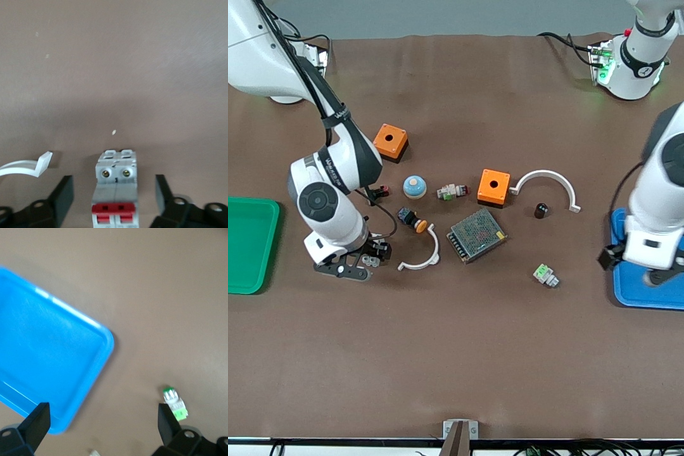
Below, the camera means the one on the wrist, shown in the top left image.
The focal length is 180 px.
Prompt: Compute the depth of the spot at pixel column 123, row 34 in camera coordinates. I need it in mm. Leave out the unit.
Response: 184

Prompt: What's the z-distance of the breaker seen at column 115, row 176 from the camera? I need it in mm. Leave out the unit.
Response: 160

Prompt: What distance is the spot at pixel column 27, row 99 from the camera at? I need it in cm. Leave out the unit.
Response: 20.3

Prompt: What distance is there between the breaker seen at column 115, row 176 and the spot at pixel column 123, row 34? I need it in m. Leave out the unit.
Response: 0.137

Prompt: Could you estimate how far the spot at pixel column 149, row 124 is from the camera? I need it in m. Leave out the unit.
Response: 0.195

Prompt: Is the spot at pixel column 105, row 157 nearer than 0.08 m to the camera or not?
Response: nope

